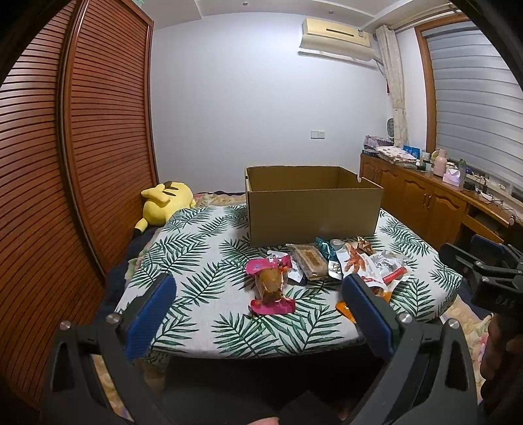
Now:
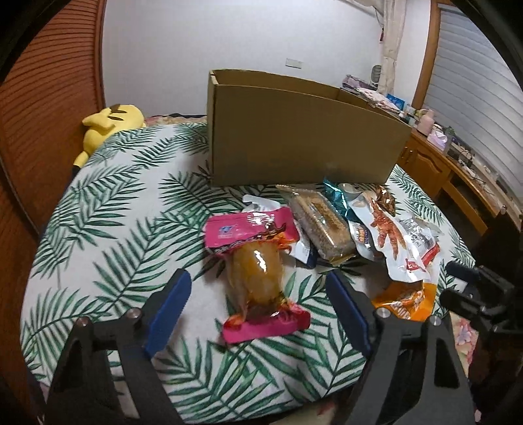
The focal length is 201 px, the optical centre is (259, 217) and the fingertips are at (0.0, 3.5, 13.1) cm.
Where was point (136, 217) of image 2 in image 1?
[206, 262]
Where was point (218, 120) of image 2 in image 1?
[252, 212]
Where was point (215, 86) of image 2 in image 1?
[249, 193]
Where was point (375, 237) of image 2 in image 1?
[343, 266]
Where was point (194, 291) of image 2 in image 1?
[239, 293]
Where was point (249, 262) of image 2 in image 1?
[266, 276]
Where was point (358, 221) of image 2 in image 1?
[336, 260]
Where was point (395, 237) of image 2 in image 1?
[358, 265]
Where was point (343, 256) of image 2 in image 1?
[317, 276]
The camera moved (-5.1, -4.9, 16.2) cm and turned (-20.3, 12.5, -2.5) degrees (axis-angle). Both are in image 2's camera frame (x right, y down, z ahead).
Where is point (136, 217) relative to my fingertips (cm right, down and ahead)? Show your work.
Same point in image 1: (206, 262)
Lens distortion: too large to triangulate
Depth by eye ≈ 18.6 cm
Right of the camera ≈ -13.2 cm
Down from the camera ≈ 0.0 cm
Offset = (right, down, depth) − fingertips = (-13.2, 0.0, 18.6) − (0.0, 3.5, 13.1) = (-13.2, -3.5, 5.5) cm
Between the fingers? no
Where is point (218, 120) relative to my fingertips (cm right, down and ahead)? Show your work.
Same point in image 1: (252, 212)
Lens distortion: too large to triangulate
Depth by eye ≈ 17.8 cm
Right of the camera ≈ -4.0 cm
Down from the camera ≈ -9.4 cm
Offset = (right, down, depth) − fingertips = (-4.0, -9.4, 17.8) − (0.0, 3.5, 13.1) = (-4.0, -12.9, 4.7) cm
Between the fingers? no
